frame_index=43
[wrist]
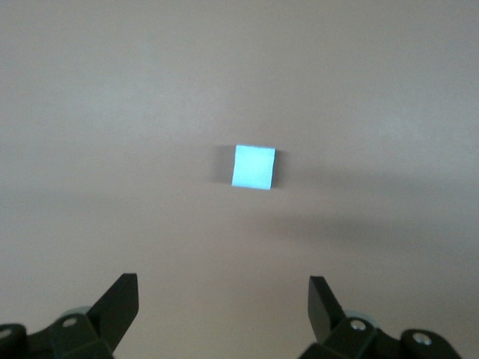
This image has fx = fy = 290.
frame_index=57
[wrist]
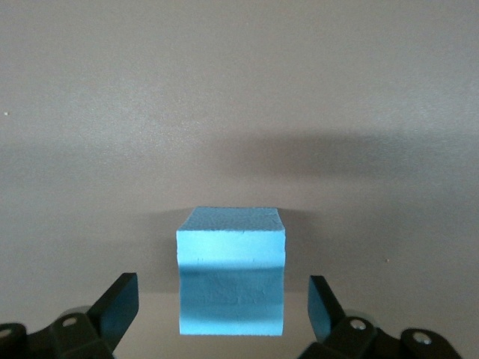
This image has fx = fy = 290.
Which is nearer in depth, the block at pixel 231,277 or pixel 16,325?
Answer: pixel 16,325
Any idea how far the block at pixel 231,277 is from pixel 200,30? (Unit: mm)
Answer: 158
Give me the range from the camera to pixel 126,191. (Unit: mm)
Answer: 207
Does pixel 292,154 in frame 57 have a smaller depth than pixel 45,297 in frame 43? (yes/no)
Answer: yes
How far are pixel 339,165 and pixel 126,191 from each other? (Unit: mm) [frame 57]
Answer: 151
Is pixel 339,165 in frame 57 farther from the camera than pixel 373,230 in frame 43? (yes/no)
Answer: no
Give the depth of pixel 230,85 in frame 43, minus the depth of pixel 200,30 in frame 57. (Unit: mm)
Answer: 287
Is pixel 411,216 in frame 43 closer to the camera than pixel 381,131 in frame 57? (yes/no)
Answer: no
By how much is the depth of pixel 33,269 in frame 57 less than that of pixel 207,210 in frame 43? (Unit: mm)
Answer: 289
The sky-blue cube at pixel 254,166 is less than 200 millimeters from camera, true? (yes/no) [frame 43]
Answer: no
